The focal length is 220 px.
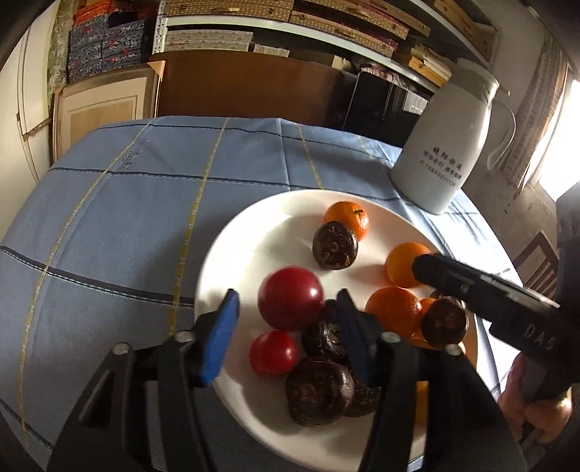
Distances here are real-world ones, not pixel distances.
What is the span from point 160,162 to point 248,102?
0.78 metres

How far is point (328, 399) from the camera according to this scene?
0.09 metres

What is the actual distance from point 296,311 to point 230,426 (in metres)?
0.09

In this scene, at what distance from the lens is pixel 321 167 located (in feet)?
1.15

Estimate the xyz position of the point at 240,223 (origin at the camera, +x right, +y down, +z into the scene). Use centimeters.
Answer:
(-3.7, -1.2, 17.3)

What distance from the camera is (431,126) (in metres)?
0.28

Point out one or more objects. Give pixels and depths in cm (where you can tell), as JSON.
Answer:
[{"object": "blue checked tablecloth", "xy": [108, 217], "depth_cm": 18.3}, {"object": "wooden chair", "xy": [536, 261]}, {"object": "white plate", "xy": [225, 253], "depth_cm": 15.5}, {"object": "red apple", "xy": [290, 297], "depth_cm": 12.5}, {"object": "tall white jug", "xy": [442, 156], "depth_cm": 28.4}]

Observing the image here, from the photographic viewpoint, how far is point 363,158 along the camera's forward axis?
42.2 centimetres

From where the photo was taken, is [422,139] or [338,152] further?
[338,152]

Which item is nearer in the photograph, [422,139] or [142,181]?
[142,181]

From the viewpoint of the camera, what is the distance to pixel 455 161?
0.28 meters

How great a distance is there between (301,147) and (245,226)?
26.5cm

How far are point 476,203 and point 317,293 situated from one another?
5.179 ft

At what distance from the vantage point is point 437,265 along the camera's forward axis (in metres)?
0.11

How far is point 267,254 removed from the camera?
0.19m

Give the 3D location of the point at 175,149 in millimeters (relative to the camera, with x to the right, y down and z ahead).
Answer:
(-173, -140, 296)

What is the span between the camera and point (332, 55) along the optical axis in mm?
790

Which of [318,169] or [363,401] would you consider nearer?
[363,401]
